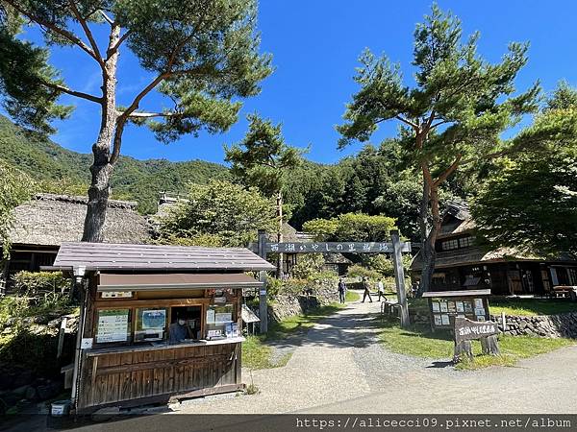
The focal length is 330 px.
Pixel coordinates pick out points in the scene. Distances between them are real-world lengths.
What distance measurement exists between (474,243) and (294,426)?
19.5 meters

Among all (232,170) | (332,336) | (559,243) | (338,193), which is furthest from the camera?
(338,193)

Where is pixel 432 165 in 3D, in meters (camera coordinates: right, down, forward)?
(7.35, -2.58, 16.92)

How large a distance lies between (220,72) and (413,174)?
1070 centimetres

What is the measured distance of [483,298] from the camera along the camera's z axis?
10.5 m

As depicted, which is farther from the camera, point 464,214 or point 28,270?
point 464,214

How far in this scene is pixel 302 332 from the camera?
13344 millimetres

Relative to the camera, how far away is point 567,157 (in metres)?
14.6

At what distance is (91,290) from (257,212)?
1570 centimetres

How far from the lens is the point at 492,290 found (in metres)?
22.5

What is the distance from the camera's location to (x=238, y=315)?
7.24 m

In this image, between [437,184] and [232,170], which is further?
[232,170]

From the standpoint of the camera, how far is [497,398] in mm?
5734

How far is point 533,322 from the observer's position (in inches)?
474

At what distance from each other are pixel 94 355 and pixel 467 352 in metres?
8.25

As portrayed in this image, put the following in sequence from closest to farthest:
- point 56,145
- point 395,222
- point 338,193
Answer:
point 395,222
point 338,193
point 56,145

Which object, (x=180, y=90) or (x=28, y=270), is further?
(x=28, y=270)

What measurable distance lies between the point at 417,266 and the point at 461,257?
4421mm

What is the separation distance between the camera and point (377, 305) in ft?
70.9

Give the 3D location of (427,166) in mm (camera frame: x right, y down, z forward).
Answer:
(6477, -2309, 15438)

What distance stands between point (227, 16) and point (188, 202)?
1408cm

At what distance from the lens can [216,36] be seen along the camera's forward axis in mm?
11023

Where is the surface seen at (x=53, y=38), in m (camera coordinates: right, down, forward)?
(-8.47, -6.40, 11.94)
